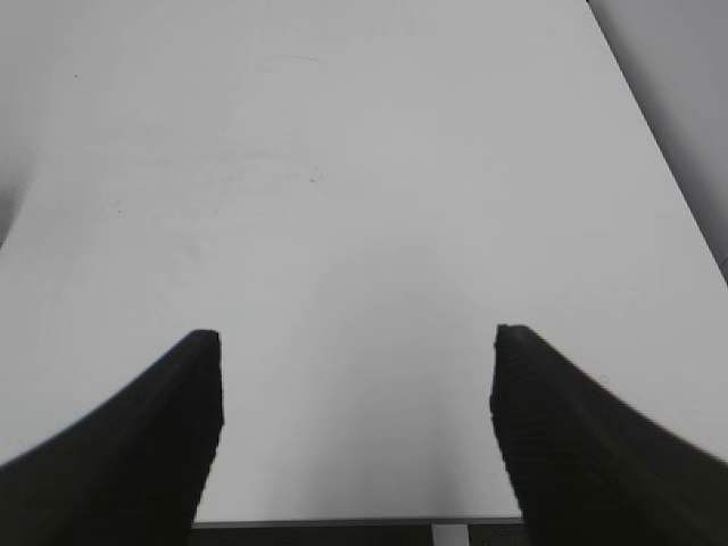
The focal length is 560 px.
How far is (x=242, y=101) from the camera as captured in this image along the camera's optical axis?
523 millimetres

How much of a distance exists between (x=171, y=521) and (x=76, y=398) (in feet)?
0.978

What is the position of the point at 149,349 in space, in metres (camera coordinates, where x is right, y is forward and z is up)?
(-0.143, 0.370, -0.064)

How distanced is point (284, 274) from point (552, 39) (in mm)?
414

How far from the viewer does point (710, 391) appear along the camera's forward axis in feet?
1.233

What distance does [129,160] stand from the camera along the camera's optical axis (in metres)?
0.471

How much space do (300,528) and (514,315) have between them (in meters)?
0.199

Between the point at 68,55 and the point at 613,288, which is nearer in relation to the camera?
the point at 613,288

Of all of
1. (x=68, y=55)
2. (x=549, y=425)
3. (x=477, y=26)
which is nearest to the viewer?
(x=549, y=425)

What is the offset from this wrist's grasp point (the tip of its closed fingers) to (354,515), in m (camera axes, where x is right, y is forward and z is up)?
(-0.006, 0.196, -0.123)

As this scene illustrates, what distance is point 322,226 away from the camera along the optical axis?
44.0 cm

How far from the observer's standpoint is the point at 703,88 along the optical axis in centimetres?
51.5

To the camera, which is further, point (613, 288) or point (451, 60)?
point (451, 60)

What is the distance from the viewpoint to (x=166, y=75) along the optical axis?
539mm

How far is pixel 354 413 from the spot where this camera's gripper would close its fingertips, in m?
0.243

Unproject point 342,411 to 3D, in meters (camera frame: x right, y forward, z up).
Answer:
(-0.015, 0.353, -0.100)

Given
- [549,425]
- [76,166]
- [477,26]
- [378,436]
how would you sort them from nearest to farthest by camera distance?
[549,425]
[378,436]
[76,166]
[477,26]

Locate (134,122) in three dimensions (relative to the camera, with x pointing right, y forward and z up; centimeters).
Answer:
(-20.6, 49.9, 11.5)

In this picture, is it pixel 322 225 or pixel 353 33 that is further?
pixel 353 33

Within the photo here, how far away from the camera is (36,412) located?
13.40 inches

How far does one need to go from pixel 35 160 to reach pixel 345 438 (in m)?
0.344

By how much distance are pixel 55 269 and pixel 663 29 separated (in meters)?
0.598

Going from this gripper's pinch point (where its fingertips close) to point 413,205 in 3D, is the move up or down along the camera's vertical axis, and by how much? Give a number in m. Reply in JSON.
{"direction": "up", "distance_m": 0.064}

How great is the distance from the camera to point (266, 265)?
16.35 inches

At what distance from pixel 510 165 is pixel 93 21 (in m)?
0.450

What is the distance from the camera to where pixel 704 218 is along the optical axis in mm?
500

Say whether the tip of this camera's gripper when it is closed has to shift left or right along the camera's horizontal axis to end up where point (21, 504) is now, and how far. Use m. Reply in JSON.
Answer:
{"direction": "left", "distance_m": 0.037}
